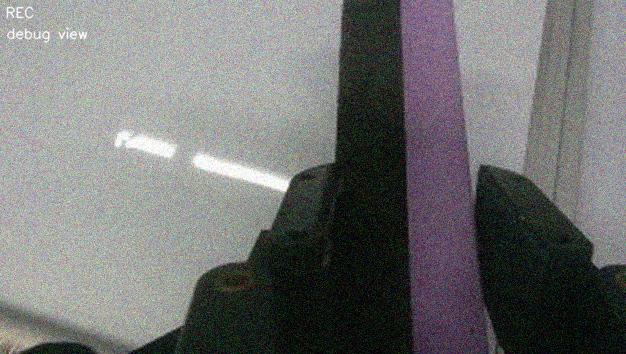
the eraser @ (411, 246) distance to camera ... 8 centimeters
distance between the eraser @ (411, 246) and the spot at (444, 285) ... 1 centimeter
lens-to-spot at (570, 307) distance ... 7 centimeters
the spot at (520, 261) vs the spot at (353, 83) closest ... the spot at (520, 261)
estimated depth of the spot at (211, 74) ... 18 centimeters
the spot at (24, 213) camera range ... 16 centimeters
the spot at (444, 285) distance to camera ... 8 centimeters
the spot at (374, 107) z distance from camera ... 10 centimeters
